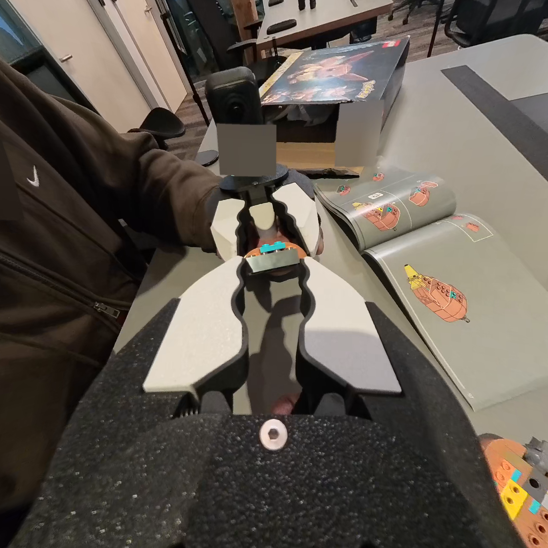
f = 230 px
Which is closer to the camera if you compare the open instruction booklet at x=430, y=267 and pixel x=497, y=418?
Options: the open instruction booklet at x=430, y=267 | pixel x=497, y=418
pixel x=497, y=418
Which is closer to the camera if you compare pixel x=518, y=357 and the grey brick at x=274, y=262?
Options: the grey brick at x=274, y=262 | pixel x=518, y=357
the grey brick at x=274, y=262
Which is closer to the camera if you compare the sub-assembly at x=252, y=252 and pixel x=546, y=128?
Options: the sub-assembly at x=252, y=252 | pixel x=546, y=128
the sub-assembly at x=252, y=252
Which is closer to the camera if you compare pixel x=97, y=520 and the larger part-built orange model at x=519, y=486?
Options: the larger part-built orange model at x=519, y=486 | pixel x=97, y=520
pixel x=97, y=520
